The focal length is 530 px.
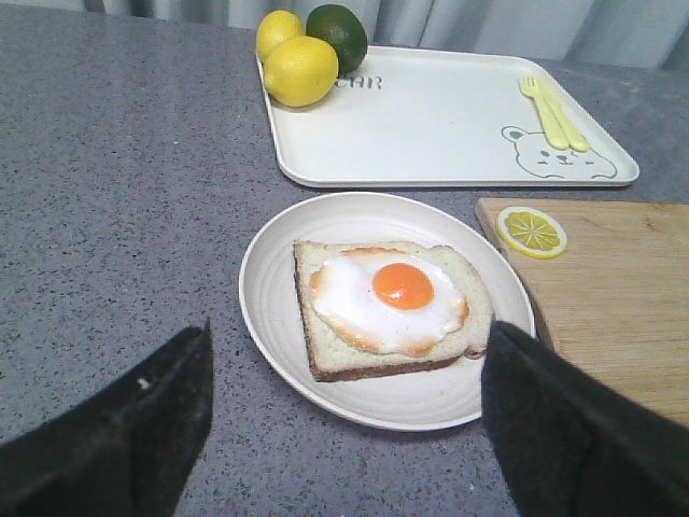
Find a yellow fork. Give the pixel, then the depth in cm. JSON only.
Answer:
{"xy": [546, 112], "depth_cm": 61.9}

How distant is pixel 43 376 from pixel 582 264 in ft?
1.250

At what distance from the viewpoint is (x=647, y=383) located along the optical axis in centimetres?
34.7

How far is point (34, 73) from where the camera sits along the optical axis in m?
0.508

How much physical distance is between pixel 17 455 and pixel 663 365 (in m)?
0.396

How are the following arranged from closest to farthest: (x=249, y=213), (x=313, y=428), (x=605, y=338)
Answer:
(x=313, y=428), (x=605, y=338), (x=249, y=213)

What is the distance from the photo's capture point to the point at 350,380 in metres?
0.317

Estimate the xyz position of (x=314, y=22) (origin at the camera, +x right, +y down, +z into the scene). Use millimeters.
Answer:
(-33, -232, 579)

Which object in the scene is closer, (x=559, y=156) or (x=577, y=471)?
(x=577, y=471)

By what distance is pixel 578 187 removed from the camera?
0.531 m

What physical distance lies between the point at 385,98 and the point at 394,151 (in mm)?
103

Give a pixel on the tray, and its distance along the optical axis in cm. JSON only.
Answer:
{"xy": [432, 123], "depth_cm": 57.0}

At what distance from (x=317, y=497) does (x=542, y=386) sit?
21.7 centimetres

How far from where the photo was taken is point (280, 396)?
1.006ft

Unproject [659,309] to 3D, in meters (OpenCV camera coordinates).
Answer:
(0.236, 0.056, 0.399)

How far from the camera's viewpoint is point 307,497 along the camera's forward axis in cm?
26.8

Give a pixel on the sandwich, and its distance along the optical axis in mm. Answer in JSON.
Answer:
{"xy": [390, 305], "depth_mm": 337}

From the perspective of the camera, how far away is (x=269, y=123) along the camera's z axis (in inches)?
20.19

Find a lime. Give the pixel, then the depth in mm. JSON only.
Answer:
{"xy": [337, 31], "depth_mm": 568}

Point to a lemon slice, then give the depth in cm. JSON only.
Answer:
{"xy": [532, 231], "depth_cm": 43.6}

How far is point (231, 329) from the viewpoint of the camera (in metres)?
0.334

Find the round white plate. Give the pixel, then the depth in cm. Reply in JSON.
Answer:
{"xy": [273, 290], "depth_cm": 35.6}

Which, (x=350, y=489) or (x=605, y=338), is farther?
(x=605, y=338)
